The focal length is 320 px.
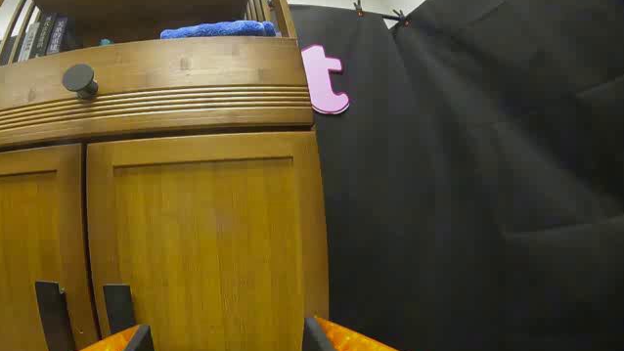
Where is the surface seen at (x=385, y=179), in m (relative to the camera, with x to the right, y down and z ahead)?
(0.233, 0.011, 0.962)

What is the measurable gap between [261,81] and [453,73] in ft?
3.055

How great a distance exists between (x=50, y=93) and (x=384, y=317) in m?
1.042

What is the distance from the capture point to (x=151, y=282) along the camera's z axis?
274 mm

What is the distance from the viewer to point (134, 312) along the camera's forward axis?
257 mm

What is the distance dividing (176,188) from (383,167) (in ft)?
2.512

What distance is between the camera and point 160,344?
0.267 meters

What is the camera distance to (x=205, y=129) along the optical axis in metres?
0.316

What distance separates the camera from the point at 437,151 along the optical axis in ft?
3.453

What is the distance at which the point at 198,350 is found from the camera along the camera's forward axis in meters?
0.280

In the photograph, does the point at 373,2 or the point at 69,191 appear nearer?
the point at 69,191

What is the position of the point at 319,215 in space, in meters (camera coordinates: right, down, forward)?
(0.009, 0.049, 0.340)

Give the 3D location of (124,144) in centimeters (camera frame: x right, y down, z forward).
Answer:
(-19.1, -4.0, 28.1)

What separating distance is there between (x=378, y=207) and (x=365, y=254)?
0.161m

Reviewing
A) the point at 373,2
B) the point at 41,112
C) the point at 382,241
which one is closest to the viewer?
the point at 41,112

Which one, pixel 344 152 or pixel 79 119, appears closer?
pixel 79 119

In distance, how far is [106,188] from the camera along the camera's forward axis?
0.269m

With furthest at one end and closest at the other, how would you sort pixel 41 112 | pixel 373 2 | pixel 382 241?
1. pixel 373 2
2. pixel 382 241
3. pixel 41 112

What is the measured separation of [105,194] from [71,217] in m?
0.050

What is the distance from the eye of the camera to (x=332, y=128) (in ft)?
3.065

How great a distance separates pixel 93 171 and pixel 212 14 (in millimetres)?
615

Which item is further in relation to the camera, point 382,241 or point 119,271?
point 382,241

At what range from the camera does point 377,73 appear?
40.82 inches
